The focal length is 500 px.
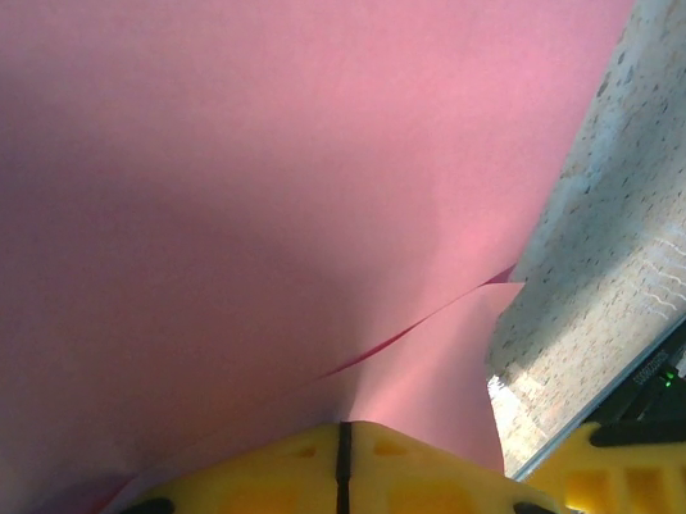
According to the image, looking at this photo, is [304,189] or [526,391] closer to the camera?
[304,189]

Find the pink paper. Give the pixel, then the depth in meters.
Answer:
(245, 174), 0.056 meters

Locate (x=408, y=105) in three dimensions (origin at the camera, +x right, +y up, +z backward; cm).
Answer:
(0.9, 2.0, -6.8)

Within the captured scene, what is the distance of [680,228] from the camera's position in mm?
202

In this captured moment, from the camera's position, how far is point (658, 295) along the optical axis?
9.76 inches

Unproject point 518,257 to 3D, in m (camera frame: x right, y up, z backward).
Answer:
(0.038, 0.000, -0.110)

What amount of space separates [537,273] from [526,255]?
12mm

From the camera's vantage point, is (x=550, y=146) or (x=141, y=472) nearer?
(x=141, y=472)

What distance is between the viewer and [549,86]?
85 millimetres

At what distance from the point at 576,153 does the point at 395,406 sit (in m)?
0.064

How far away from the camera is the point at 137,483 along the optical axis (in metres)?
0.069

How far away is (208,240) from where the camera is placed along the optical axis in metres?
0.058

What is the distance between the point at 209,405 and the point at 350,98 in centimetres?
4.7

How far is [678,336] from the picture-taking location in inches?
14.77

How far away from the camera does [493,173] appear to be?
90 mm

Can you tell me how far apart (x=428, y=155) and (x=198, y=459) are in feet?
0.190

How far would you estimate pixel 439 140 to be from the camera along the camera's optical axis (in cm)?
7.6

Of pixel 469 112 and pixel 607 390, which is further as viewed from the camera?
pixel 607 390
